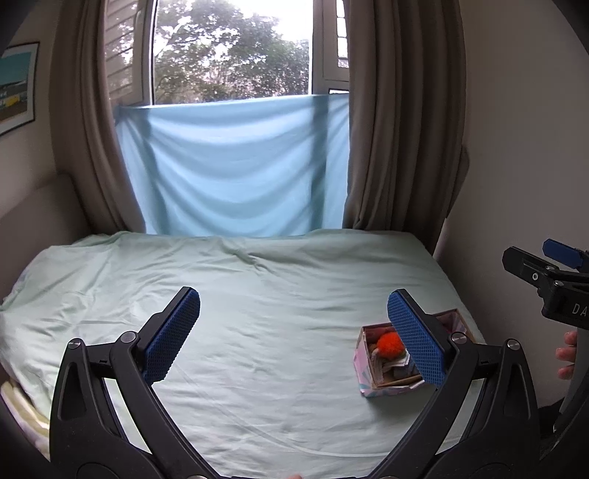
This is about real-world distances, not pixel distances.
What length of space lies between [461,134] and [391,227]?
59.5 cm

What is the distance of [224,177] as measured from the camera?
3.667 feet

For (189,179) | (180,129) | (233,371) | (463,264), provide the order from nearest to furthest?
(233,371), (463,264), (180,129), (189,179)

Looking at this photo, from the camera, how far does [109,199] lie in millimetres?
929

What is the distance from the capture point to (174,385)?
431 millimetres

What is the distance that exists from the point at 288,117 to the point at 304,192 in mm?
394

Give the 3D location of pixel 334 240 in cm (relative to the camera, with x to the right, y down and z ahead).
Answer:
(16.0, 6.0, 92.4)

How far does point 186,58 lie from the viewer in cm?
82.0

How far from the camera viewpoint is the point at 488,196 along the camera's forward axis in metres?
0.673

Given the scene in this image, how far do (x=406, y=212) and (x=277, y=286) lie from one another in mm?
756

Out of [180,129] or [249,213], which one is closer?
[180,129]

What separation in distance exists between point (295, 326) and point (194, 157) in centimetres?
93.5

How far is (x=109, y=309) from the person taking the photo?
0.604m

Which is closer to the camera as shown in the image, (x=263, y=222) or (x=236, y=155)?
(x=236, y=155)

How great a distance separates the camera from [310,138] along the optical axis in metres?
1.036

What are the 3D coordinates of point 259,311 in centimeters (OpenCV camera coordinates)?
(-11.4, 27.2, 68.5)

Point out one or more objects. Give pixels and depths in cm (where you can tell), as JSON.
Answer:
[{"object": "box", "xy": [363, 363], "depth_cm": 46.4}, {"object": "headboard", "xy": [30, 221]}]

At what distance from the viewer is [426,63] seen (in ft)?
2.186
